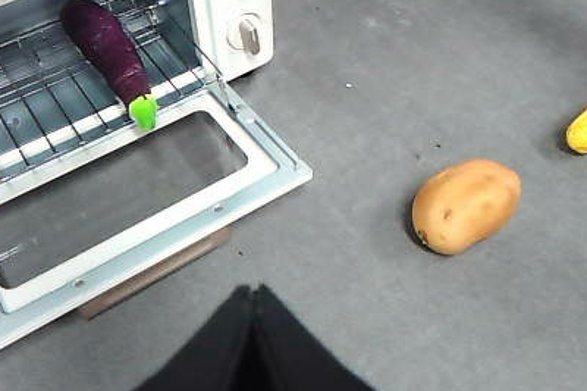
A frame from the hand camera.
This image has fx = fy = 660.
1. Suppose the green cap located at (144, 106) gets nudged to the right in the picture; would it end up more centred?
yes
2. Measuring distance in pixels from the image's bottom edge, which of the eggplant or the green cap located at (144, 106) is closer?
the green cap
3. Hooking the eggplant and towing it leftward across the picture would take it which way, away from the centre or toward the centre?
away from the centre
